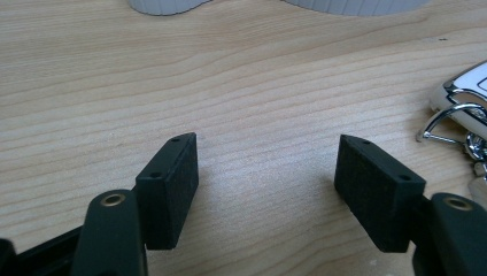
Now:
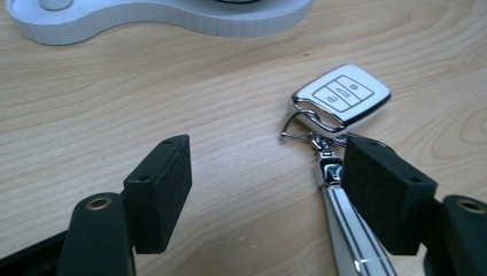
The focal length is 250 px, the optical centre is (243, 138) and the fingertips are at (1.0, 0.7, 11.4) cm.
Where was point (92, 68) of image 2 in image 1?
[192, 39]
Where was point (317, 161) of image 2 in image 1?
[477, 176]
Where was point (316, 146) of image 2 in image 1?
[474, 156]
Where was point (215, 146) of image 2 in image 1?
[333, 139]
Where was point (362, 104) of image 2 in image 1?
out of view
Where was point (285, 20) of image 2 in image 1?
out of view
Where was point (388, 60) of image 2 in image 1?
out of view
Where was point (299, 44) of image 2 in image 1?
[431, 26]
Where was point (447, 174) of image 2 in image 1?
out of view
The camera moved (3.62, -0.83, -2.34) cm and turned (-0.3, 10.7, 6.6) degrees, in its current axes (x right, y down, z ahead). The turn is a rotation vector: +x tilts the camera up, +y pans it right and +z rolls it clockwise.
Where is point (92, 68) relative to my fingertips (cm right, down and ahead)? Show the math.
In image 1: (192, 39)
Lens distortion: small
With the camera's turn undone = (192, 39) rotated by (0.3, -10.7, -6.6) degrees = (129, 41)
Disparity in x = 129 - 92 = 37 px
Pixels from centre = 129 - 243 = -114 px
Depth = (focal length * move right - pixels from centre * move ahead) / disparity = (250 * 3.62 - (-114) * (-2.34)) / 37 = (905 - 266.76) / 37 = 638.24 / 37 = 17.2 cm
Right of the camera = (x - centre x) * depth / focal length = (92 - 243) * 17.2 / 250 = -10.4 cm
Down from the camera = (y - centre y) * depth / focal length = (68 - 138) * 17.2 / 250 = -4.8 cm
Offset = (right, down, depth) - fingertips = (-10.4, -4.8, 17.2) - (1.0, 0.7, 11.4) = (-11.4, -5.5, 5.8) cm
Would the fingertips close on that exact spot? no
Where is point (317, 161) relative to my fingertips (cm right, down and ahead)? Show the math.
In image 1: (477, 176)
Lens distortion: small
With the camera's turn undone = (477, 176) rotated by (0.3, -10.7, -6.6) degrees = (404, 149)
Disparity in x = 404 - 317 = 87 px
Pixels from centre = 404 - 243 = 161 px
Depth = (focal length * move right - pixels from centre * move ahead) / disparity = (250 * 3.62 - 161 * (-2.34)) / 87 = (905 - (-376.74)) / 87 = 1281.74 / 87 = 14.7 cm
Right of the camera = (x - centre x) * depth / focal length = (317 - 243) * 14.7 / 250 = 4.4 cm
Down from the camera = (y - centre y) * depth / focal length = (161 - 138) * 14.7 / 250 = 1.4 cm
Offset = (right, down, depth) - fingertips = (4.4, 1.4, 14.7) - (1.0, 0.7, 11.4) = (3.4, 0.7, 3.3) cm
Would the fingertips close on that exact spot? no
